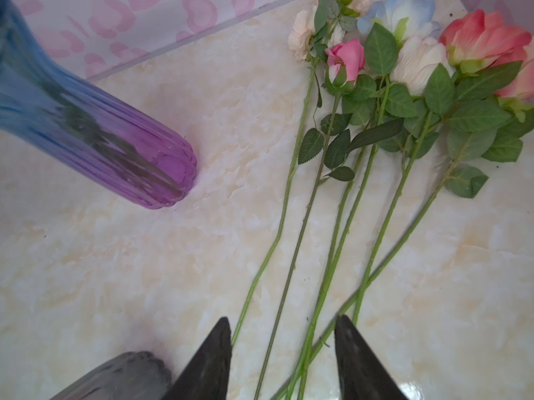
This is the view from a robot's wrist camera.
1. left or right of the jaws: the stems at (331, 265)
right
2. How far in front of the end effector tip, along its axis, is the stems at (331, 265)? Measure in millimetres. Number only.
135
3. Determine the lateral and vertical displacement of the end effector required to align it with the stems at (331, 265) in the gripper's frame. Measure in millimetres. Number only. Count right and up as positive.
[60, -90]
